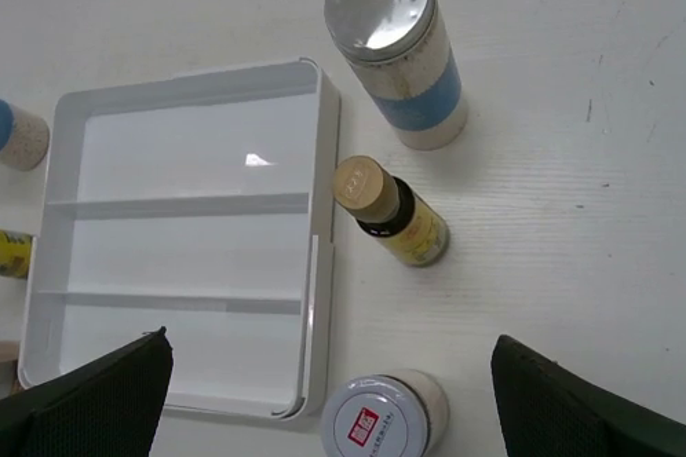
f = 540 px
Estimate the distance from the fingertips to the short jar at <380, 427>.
The straight-line distance between the gripper tips and the short jar at <380, 427> is 0.170 m.
